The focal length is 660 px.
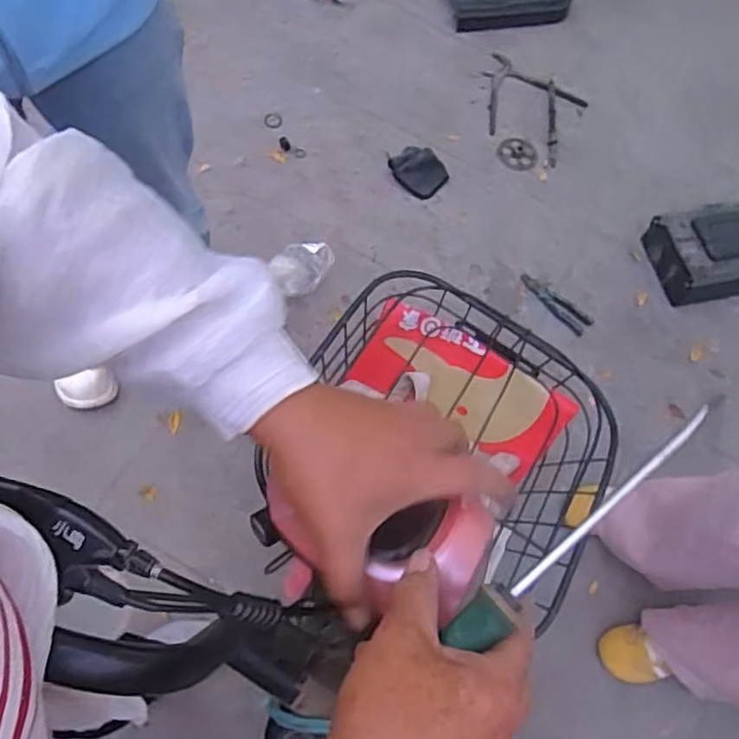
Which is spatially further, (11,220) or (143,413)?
(143,413)

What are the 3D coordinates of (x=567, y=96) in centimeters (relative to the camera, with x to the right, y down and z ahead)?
(58.5, -80.8, 194.8)

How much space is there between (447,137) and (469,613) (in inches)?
66.36

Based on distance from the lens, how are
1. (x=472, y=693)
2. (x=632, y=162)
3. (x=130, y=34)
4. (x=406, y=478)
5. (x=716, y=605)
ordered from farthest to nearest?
(x=632, y=162)
(x=716, y=605)
(x=130, y=34)
(x=406, y=478)
(x=472, y=693)

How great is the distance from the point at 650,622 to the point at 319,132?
142.5 centimetres

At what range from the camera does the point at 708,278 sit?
1.602 m

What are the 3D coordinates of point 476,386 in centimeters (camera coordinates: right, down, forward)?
(13.5, 2.1, 82.9)

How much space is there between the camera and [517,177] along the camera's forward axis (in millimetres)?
1776

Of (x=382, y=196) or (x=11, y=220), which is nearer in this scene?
(x=11, y=220)

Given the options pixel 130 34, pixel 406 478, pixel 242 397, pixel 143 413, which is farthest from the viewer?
pixel 143 413

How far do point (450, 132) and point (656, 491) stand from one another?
3.608 ft

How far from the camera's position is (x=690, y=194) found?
1.751 meters

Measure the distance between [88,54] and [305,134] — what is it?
1147 mm

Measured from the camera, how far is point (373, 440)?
1.193 feet

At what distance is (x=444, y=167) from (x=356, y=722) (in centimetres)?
161.4

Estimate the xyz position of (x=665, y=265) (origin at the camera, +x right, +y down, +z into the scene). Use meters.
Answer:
(0.753, -0.266, 1.676)

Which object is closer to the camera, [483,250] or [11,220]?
[11,220]

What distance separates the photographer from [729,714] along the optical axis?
126.6 cm

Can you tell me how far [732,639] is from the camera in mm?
1161

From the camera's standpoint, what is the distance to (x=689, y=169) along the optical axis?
1807 millimetres

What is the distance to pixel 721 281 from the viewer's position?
5.354 feet

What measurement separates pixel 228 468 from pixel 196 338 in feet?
3.555

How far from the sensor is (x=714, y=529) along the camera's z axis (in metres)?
0.932
